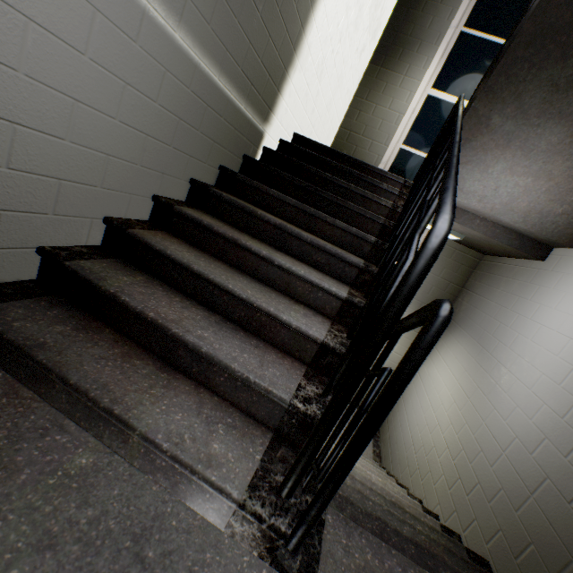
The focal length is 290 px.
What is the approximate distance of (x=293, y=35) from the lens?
7.66 feet

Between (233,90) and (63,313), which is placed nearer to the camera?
(63,313)

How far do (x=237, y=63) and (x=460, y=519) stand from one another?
12.5 feet

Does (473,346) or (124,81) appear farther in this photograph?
(473,346)

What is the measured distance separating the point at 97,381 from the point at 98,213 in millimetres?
947

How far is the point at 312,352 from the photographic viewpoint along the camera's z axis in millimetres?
1381

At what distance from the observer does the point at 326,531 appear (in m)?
1.06

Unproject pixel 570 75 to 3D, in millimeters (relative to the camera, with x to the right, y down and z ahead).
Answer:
(1683, -1248, 1696)

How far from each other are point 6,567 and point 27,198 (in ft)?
3.99

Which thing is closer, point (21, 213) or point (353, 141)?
point (21, 213)

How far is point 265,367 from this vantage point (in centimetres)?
122

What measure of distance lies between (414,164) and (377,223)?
3.17 meters

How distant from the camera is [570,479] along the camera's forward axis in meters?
1.69

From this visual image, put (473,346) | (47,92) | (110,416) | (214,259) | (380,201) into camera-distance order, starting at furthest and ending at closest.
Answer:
(473,346)
(380,201)
(214,259)
(47,92)
(110,416)

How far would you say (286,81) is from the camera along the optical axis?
2.60 metres

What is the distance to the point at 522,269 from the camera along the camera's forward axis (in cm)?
330

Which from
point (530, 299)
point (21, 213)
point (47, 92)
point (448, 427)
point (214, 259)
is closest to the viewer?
point (47, 92)

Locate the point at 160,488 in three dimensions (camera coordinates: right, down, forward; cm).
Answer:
(-42, 67, 95)

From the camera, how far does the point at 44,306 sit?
1232 millimetres

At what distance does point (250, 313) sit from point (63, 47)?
126 cm

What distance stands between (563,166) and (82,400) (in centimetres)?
325

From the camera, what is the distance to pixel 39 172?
1182 millimetres

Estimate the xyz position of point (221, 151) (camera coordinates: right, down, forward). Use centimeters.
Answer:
(-50, -104, 222)
